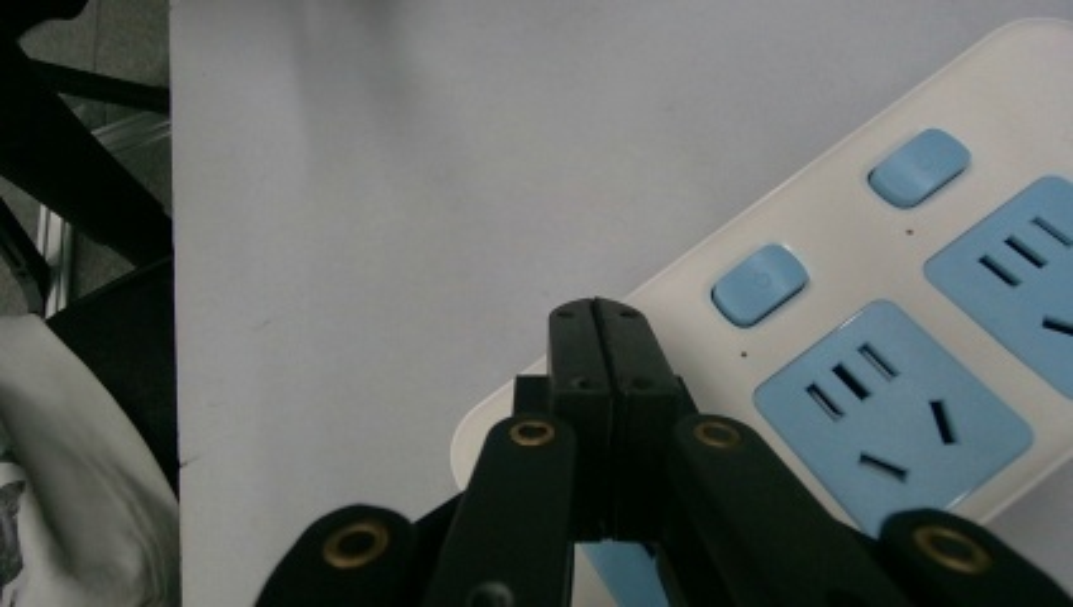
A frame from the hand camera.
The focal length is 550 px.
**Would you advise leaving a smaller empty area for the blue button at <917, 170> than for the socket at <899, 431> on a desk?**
yes

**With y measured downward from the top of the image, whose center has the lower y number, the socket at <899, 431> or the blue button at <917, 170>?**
the blue button

